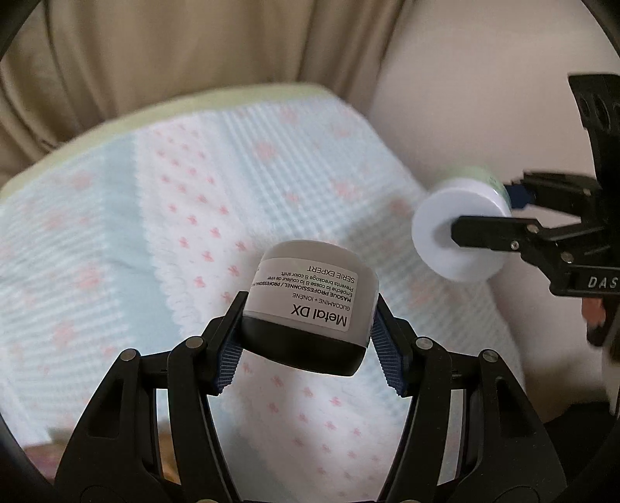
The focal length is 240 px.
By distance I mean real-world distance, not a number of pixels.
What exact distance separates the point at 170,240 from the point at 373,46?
0.718 meters

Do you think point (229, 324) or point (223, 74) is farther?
point (223, 74)

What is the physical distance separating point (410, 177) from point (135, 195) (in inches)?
21.24

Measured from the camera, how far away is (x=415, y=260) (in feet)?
1.279

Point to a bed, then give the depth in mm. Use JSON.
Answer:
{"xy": [155, 194], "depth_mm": 322}

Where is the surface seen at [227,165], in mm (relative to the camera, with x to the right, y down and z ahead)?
(-143, -131, 378)

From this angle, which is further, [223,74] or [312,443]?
[223,74]

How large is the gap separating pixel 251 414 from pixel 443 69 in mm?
793

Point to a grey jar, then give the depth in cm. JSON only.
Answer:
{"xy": [314, 298], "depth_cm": 8.8}

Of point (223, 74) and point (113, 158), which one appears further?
point (223, 74)

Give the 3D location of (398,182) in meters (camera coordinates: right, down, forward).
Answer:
(0.183, -0.124, 0.466)

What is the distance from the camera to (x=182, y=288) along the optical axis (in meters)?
0.283

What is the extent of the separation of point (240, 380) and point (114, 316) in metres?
0.198

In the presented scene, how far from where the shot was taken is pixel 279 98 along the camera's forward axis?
1.578 feet

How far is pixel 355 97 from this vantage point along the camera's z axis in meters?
0.658

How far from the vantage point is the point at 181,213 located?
1.062 feet

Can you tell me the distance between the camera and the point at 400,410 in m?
0.269

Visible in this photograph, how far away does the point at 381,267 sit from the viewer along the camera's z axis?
36.8cm

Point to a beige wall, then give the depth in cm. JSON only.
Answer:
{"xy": [465, 97], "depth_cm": 41.0}

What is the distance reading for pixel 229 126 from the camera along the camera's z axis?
412mm
